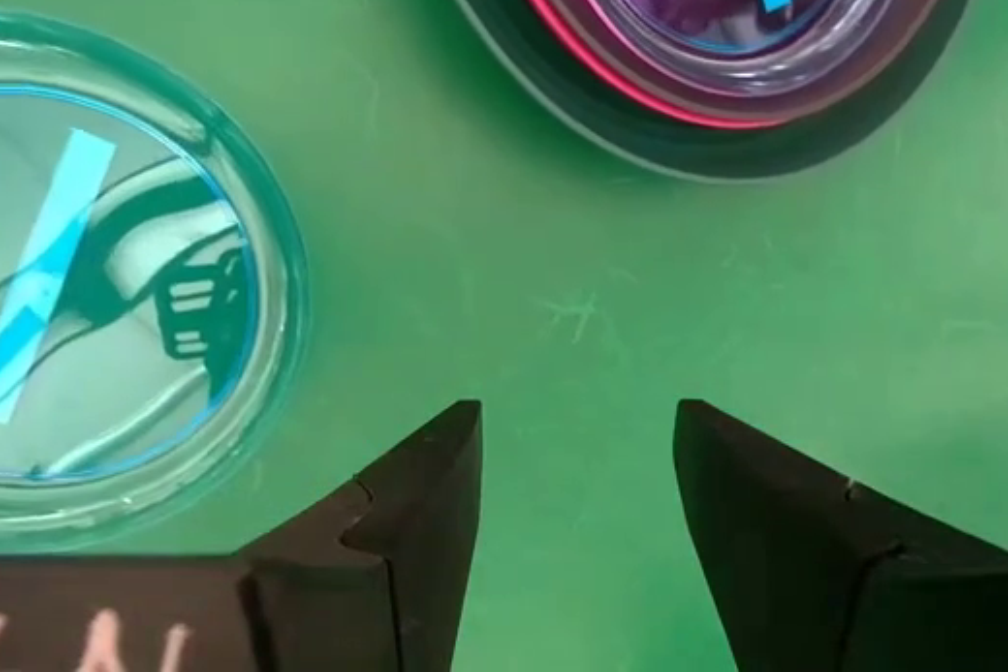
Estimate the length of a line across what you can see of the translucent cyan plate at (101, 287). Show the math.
True size ≈ 15.6 cm
Edges: (101, 37), (101, 527)
Size in the image = 527 - 37 = 490 px
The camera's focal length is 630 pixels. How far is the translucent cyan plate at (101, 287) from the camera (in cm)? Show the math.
Distance = focal length · true size / size in the image = 630 · 15.6 / 490 = 20.1 cm
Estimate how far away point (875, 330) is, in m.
0.314
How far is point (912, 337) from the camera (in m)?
0.324
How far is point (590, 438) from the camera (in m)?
0.267
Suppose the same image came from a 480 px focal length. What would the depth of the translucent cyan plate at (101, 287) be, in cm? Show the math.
Distance = focal length · true size / size in the image = 480 · 15.6 / 490 = 15.3 cm
